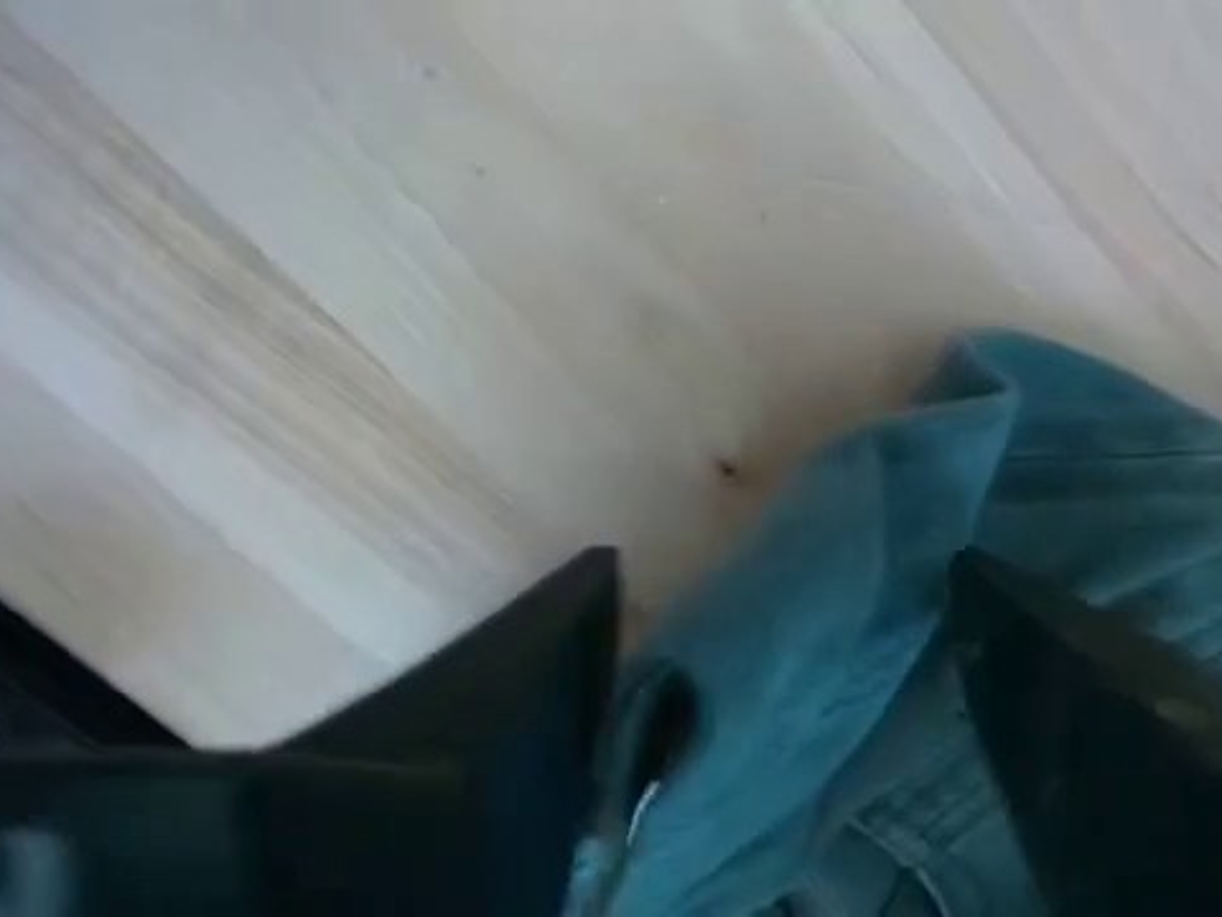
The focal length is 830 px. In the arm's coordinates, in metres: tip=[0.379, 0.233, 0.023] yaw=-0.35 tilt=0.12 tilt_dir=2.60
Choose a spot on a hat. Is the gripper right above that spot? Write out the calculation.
Hat: pixel (861, 612)
Where the gripper would land: (800, 590)
Offset right in the image ≈ 0.008 m
Offset up in the image ≈ -0.005 m
Image right, in the arm's axes = (cos(yaw), sin(yaw)) = (cos(-0.35), sin(-0.35)) = (0.939, -0.343)
Image up, in the arm's axes = (-sin(yaw), cos(yaw)) = (0.343, 0.939)
Move = offset right × image right + offset up × image up = 0.008 × (0.939, -0.343) + (-0.005) × (0.343, 0.939) = (0.006, -0.007) m
Target = tip + move = (0.379, 0.233) + (0.006, -0.007) = (0.385, 0.226) m
Distance to move = √(0.006² + (-0.007)²) = 0.009 m
Lined up (within 0.02 m)? 0.009 < 0.02, so yes
